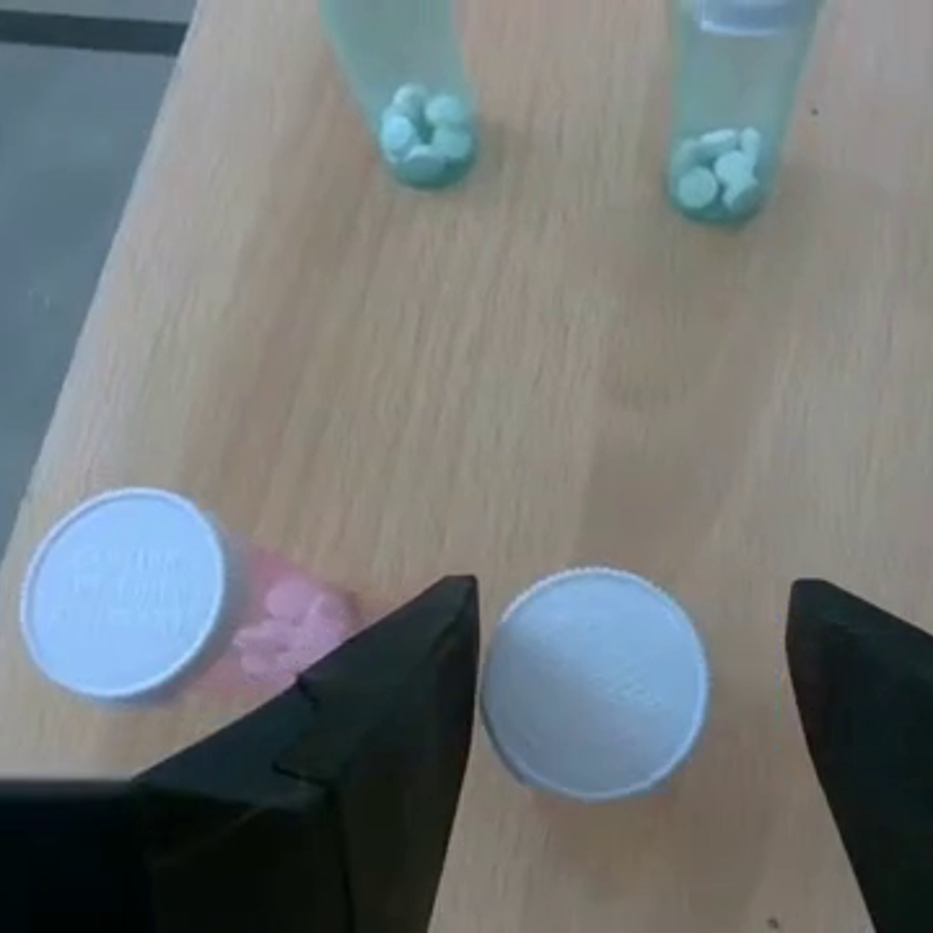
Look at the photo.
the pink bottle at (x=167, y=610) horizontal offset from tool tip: 5.9 cm left
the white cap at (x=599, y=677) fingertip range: 1.5 cm
